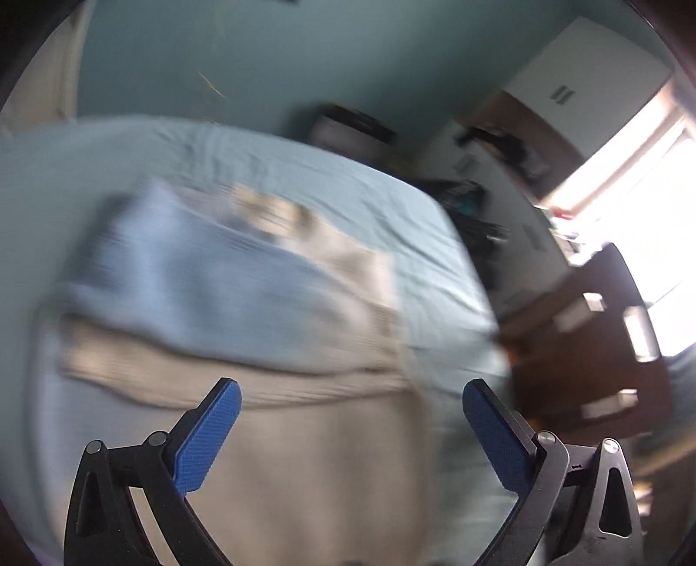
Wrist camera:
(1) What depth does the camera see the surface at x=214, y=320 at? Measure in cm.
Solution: Its depth is about 31.7cm.
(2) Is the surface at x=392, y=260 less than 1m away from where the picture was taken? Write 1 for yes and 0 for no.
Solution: 1
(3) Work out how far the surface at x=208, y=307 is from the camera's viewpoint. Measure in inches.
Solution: That's 12.6in.
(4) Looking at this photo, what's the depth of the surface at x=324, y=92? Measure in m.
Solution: It's about 1.153m away.
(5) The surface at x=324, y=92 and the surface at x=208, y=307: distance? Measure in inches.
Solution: Somewhere around 56.4in.
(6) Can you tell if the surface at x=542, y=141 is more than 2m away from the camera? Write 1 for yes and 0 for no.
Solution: 0
